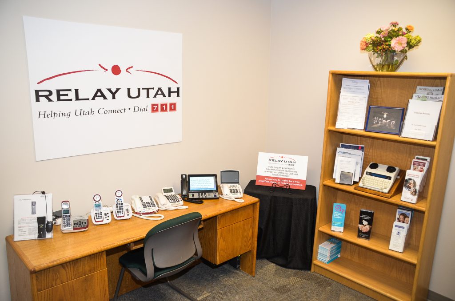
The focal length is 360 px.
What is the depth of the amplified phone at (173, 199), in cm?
291.0
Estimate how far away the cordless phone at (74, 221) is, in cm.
240.4
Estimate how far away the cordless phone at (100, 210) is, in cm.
255.3
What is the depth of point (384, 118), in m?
2.85
